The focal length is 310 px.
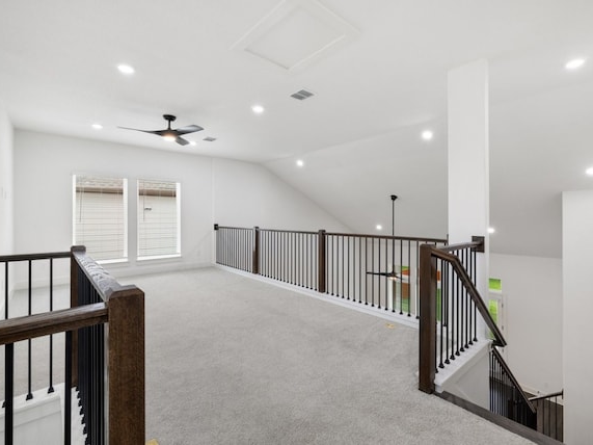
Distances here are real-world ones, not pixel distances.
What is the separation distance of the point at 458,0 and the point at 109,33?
281 cm

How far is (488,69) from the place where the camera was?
10.3ft

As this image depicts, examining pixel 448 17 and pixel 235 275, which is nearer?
pixel 448 17

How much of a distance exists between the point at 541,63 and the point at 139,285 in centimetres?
661

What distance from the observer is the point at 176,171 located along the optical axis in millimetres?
7239

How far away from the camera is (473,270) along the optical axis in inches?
121

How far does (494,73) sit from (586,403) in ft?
18.3

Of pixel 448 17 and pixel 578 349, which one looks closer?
pixel 448 17

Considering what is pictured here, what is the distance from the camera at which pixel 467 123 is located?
3043 mm

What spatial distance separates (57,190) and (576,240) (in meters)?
9.24

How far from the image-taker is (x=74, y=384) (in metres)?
2.29

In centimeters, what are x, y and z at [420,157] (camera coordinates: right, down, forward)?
(234, -122, 568)

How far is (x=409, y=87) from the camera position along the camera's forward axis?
3.63 metres

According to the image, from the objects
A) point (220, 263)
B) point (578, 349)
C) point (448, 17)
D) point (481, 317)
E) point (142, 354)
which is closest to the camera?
point (142, 354)

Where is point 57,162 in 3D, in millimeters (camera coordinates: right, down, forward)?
(-4392, -1100, 5897)

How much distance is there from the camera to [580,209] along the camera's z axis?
4934mm

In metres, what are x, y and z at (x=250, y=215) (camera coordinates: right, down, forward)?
(-1.24, -0.18, 8.57)

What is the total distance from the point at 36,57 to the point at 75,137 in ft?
11.0

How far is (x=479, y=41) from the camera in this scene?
2.66 meters

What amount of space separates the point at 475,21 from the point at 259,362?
3.37 metres

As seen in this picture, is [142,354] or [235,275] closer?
[142,354]

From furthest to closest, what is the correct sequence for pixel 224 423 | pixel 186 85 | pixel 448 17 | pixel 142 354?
pixel 186 85
pixel 448 17
pixel 224 423
pixel 142 354

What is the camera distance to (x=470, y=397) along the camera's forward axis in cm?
262
